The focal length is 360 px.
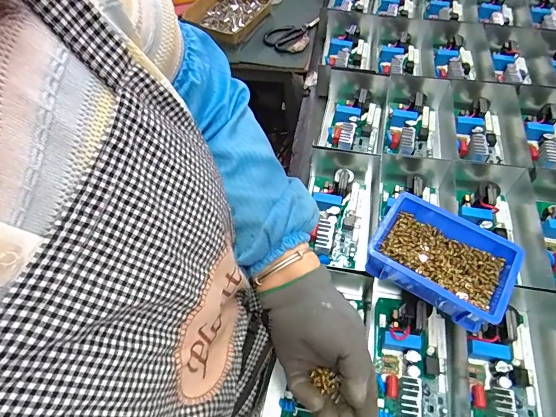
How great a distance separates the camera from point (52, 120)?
0.165 m

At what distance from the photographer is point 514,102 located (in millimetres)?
605

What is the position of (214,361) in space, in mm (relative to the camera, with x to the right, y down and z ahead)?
(-46, 113, 270)

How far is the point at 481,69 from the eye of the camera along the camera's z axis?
0.685 m

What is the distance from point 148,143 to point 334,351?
0.229 meters

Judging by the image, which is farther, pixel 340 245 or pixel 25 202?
pixel 340 245

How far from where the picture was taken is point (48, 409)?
16.3cm

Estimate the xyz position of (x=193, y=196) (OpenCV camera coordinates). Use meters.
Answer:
(-0.050, -0.007, 0.220)

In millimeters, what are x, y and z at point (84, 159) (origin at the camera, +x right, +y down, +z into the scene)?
(-90, -23, 176)

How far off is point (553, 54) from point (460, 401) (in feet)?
2.335

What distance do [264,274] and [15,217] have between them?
0.205 m

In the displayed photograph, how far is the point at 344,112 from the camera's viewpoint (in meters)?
0.617

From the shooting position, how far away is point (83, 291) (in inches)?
6.75

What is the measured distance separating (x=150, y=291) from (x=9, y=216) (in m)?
0.070

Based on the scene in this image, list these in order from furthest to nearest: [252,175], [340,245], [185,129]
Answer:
[340,245]
[252,175]
[185,129]

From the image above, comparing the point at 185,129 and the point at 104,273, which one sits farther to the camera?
the point at 185,129

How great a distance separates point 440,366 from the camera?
16.23 inches

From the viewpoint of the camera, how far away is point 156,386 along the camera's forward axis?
0.205 metres

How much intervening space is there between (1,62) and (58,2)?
4.2 centimetres

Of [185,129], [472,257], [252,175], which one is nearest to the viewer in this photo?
[185,129]

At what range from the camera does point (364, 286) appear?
483 mm

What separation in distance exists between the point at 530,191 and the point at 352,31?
45.8 centimetres

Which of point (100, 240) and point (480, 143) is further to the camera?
point (480, 143)
